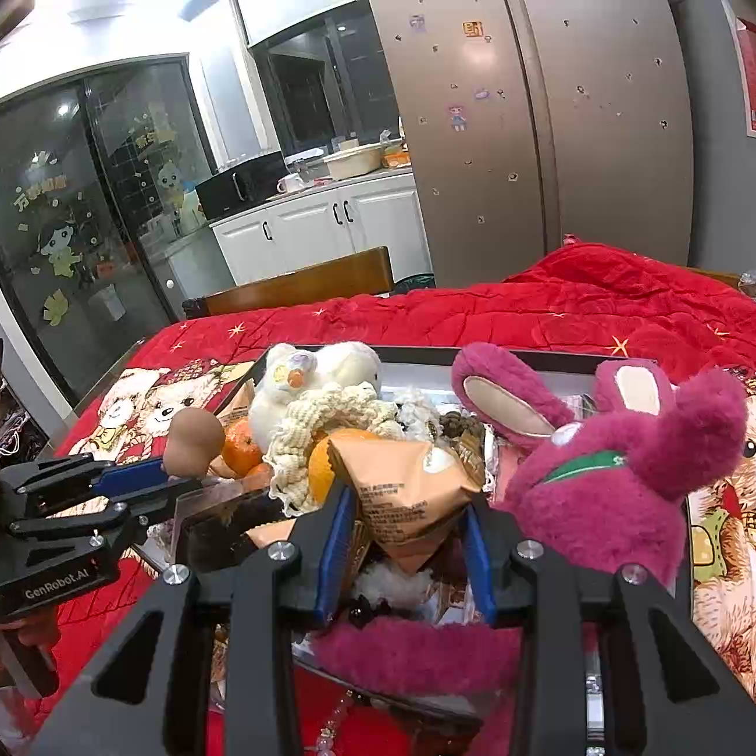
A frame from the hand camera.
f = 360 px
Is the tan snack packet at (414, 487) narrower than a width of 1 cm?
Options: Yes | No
No
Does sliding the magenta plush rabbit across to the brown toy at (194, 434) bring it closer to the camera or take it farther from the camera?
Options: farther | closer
farther
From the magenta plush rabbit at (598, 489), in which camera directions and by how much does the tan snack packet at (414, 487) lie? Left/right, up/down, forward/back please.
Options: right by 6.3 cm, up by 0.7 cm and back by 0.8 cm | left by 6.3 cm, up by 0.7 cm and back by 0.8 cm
left by 6.3 cm, up by 0.7 cm and back by 0.8 cm
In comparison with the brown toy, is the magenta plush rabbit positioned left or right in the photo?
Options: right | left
right
